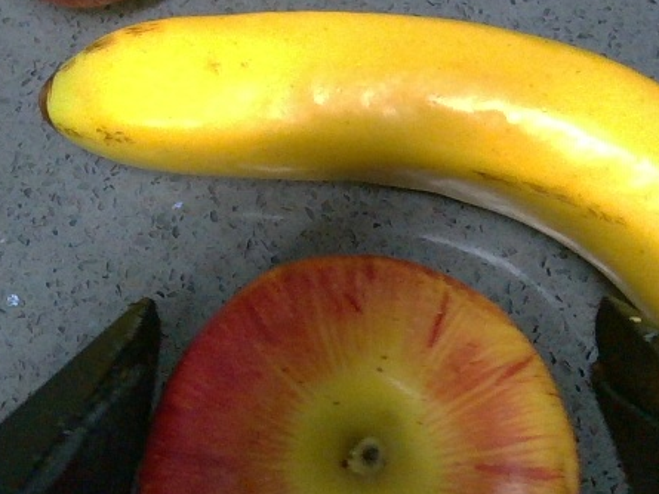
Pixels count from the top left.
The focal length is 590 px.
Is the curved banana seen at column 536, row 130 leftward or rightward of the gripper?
right
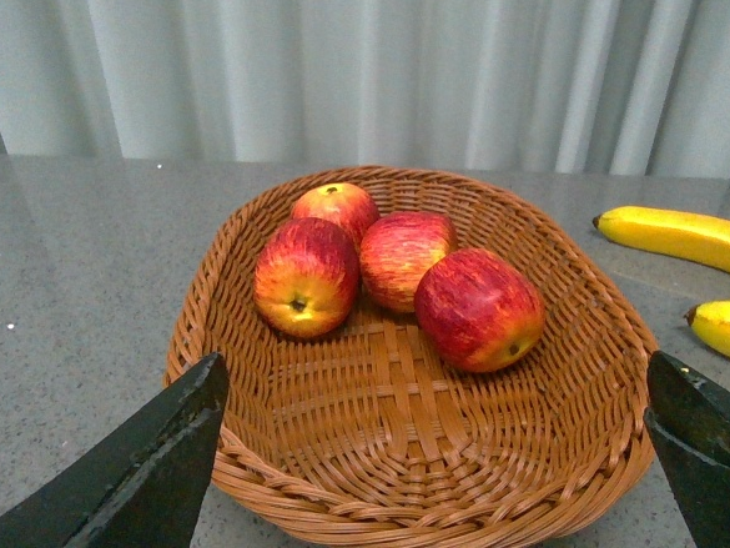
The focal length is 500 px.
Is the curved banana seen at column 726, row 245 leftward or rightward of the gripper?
right
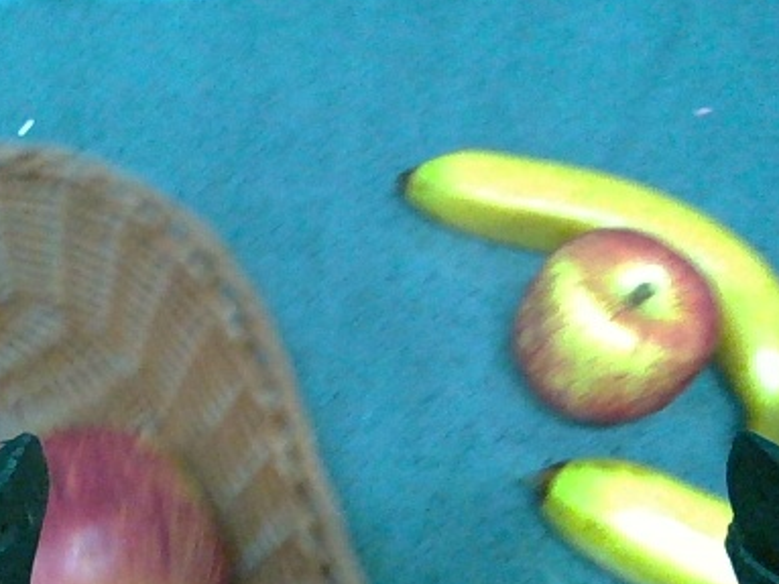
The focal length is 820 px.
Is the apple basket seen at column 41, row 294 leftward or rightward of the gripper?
left
